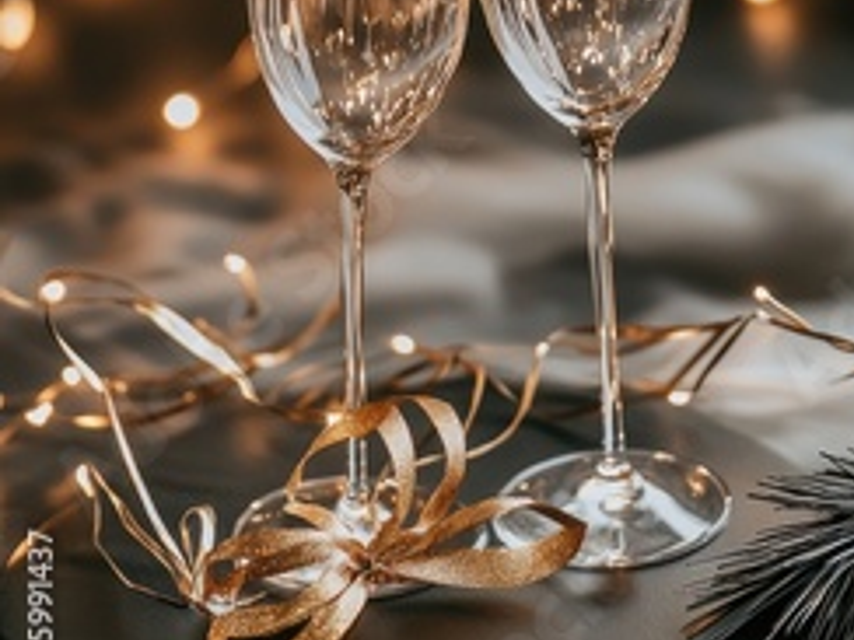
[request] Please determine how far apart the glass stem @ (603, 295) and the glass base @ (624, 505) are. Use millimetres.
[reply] 56
